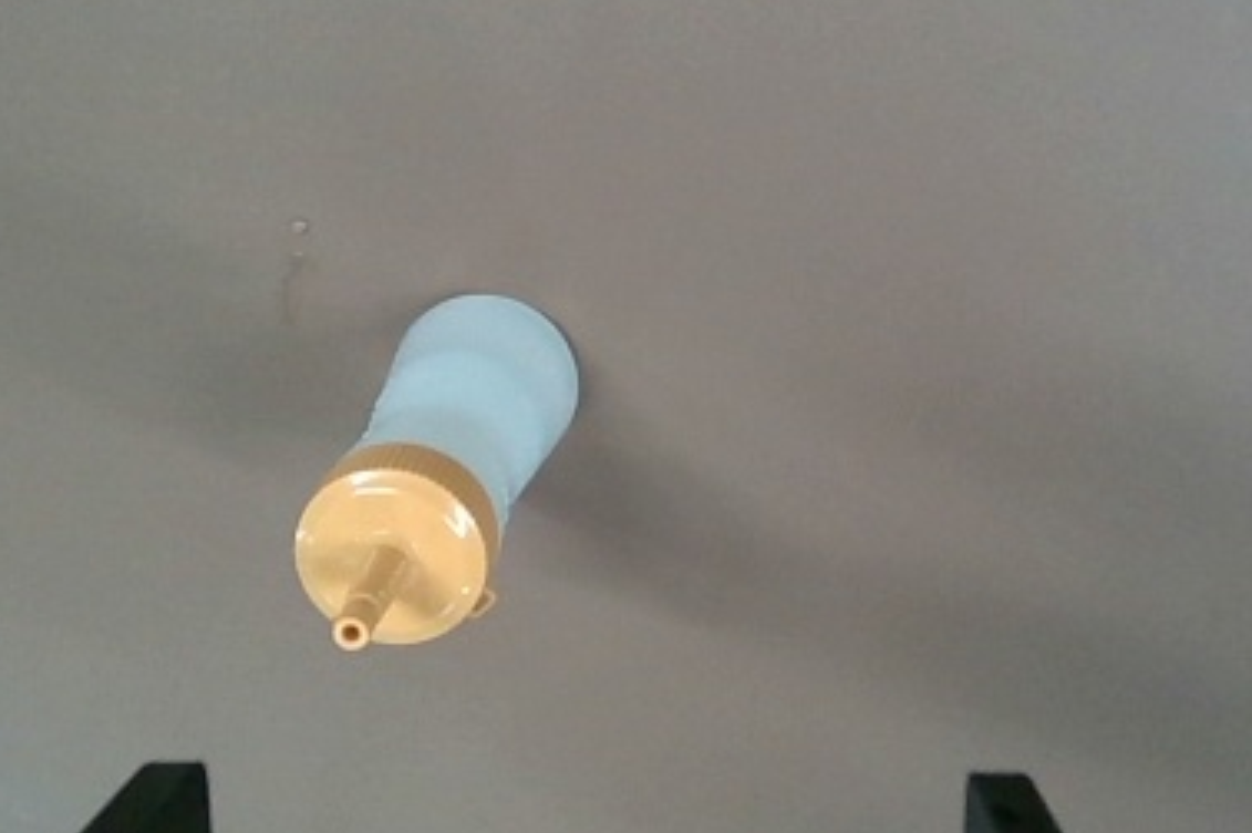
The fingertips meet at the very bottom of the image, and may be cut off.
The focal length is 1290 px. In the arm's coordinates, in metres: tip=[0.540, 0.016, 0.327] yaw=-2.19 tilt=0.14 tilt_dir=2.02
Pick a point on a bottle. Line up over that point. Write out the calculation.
Bottle: at (403, 522)
Spot straight below the gripper: (705, 279)
Gap right in the picture ≈ -0.075 m
Gap up in the picture ≈ -0.035 m
Picture right, in the arm's axes = (cos(yaw), sin(yaw)) = (cos(-2.19), sin(-2.19)) = (-0.580, -0.814)
Picture up, in the arm's axes = (-sin(yaw), cos(yaw)) = (0.814, -0.580)
Move = gap right × picture right + gap up × picture up = -0.075 × (-0.580, -0.814) + (-0.035) × (0.814, -0.580) = (0.015, 0.081) m
New position = tip + move = (0.540, 0.016) + (0.015, 0.081) = (0.555, 0.097) m
Distance to move = √(0.015² + 0.081²) = 0.082 m
Lined up before moving (within 0.02 m)? 0.082 ≥ 0.02, so no
